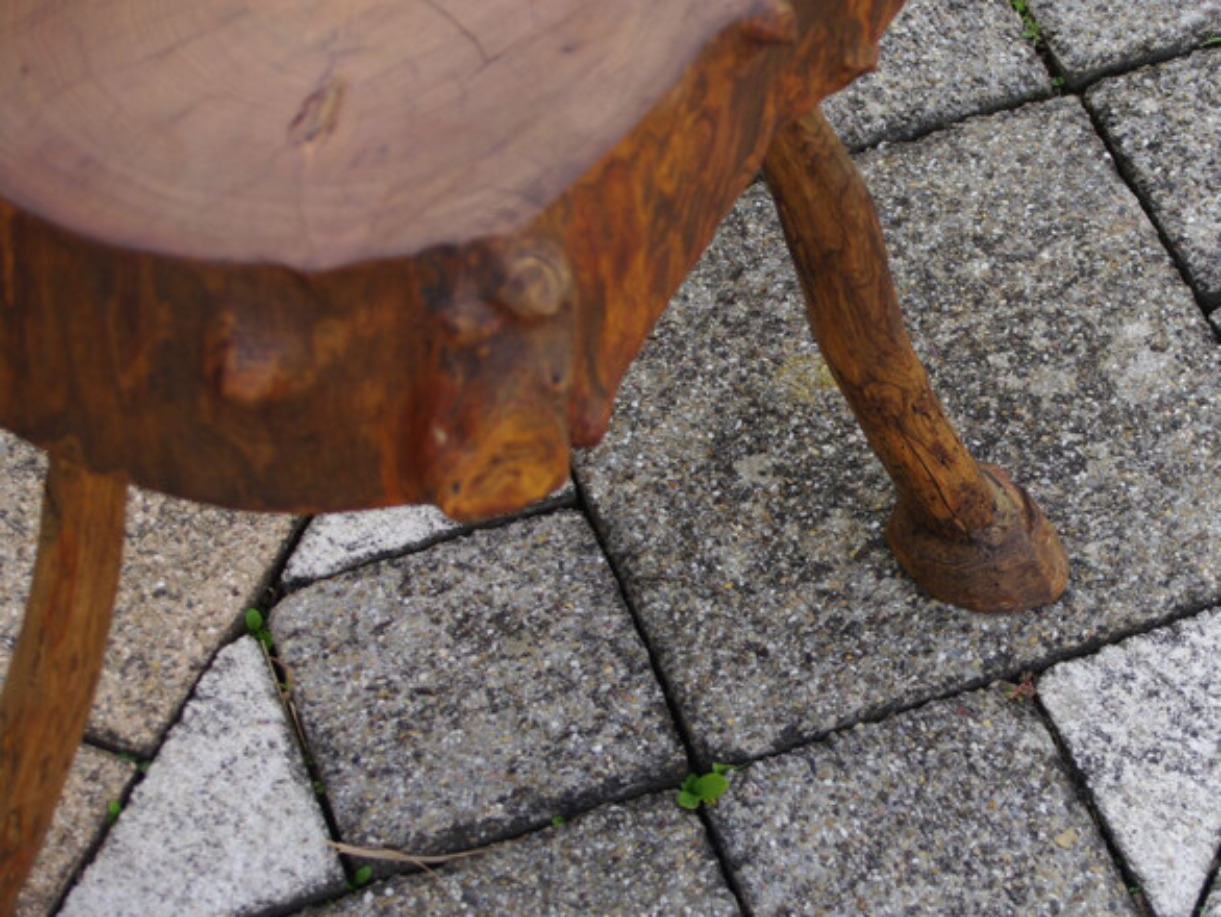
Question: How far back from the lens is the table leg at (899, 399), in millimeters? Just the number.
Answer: 1075

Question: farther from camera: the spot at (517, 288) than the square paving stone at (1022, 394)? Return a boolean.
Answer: false

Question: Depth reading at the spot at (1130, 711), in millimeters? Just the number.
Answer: 1122

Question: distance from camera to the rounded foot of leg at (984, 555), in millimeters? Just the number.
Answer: 1121

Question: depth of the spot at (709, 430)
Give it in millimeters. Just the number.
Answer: 1190

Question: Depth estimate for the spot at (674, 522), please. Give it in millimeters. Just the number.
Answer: 1165

